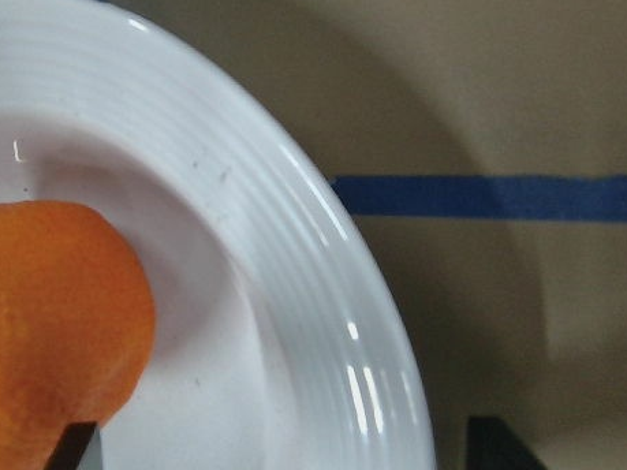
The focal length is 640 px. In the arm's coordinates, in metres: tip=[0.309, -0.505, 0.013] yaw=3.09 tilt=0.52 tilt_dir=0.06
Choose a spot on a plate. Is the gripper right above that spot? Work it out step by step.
Plate: at (275, 418)
Going straight down, the gripper lands at: (282, 434)
Error right in the image ≈ -0.005 m
Error up in the image ≈ 0.001 m
Image right, in the arm's axes = (cos(yaw), sin(yaw)) = (cos(3.09), sin(3.09)) = (-0.999, 0.052)
Image up, in the arm's axes = (-sin(yaw), cos(yaw)) = (-0.052, -0.999)
Move = error right · image right + error up · image up = -0.005 · (-0.999, 0.052) + 0.001 · (-0.052, -0.999) = (0.005, -0.001) m
Target = tip + move = (0.309, -0.505) + (0.005, -0.001) = (0.314, -0.506) m
Length of the move = √(0.005² + (-0.001)²) = 0.005 m
Lined up (within 0.02 m)? 0.005 < 0.02, so yes
